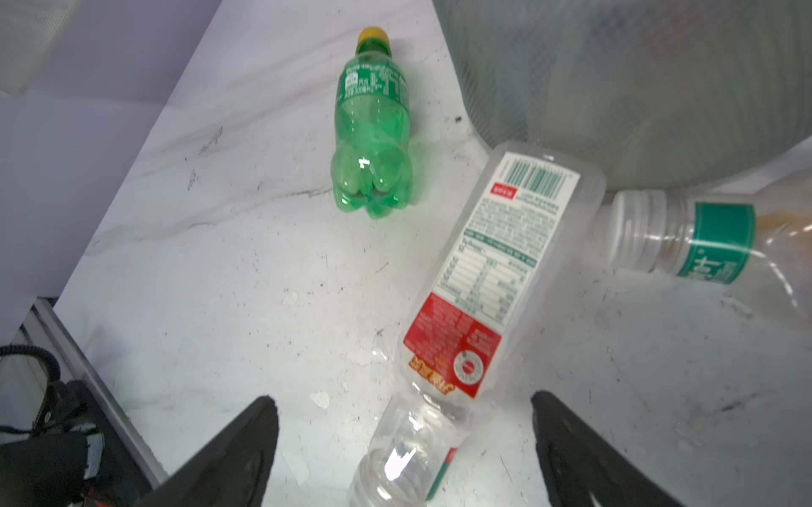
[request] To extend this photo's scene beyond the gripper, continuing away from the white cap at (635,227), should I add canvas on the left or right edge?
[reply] left
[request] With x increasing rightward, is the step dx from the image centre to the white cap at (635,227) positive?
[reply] yes
